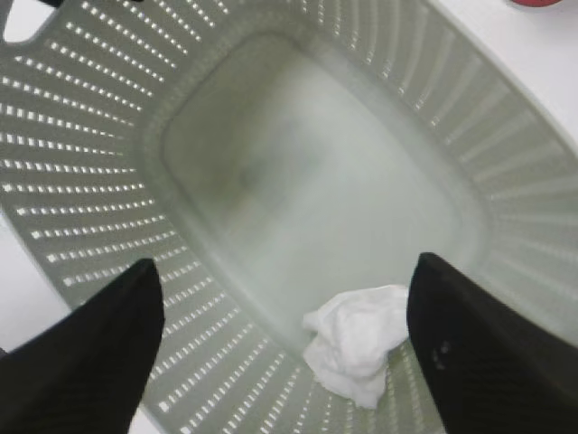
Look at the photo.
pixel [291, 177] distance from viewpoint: 31.5 centimeters
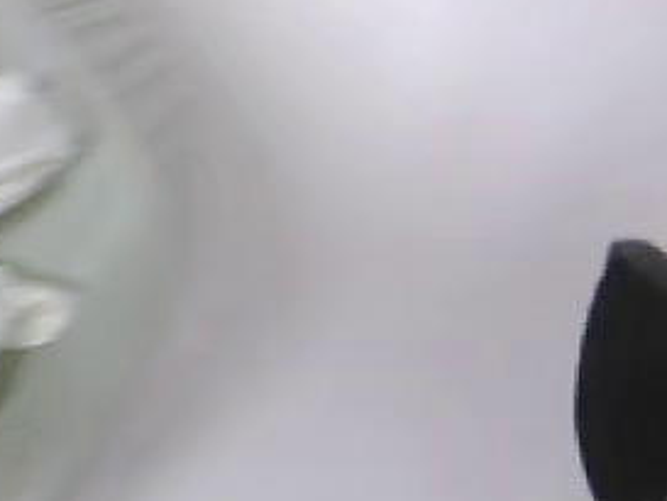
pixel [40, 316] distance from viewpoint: 31.7 centimeters
